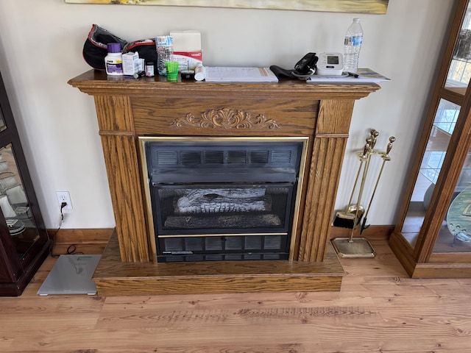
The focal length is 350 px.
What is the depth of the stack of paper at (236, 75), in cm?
139.6
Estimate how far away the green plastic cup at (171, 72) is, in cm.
133.4
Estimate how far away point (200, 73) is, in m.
1.345
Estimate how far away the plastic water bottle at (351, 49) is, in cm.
151.7
